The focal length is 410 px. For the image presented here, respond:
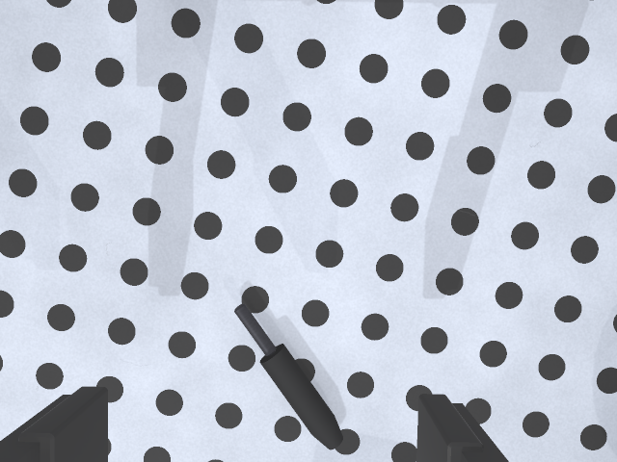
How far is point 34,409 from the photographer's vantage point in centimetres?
13.2

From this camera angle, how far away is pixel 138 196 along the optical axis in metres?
0.128

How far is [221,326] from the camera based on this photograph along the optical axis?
0.430 ft

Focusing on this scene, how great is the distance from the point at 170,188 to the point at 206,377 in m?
0.062

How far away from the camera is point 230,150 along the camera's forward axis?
0.418ft

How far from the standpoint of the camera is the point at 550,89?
127 millimetres

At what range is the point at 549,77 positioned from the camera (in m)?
0.126

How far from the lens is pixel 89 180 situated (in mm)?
128

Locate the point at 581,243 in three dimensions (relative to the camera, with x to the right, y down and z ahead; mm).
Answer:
(87, 4, 130)

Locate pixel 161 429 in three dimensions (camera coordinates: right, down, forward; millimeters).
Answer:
(-48, 65, 133)

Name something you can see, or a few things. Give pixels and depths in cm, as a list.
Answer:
- plug (293,384): 12.3 cm

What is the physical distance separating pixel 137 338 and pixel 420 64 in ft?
0.407

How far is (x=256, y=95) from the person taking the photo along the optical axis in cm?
12.6

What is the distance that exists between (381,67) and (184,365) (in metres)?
0.113

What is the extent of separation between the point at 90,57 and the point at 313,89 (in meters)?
0.069
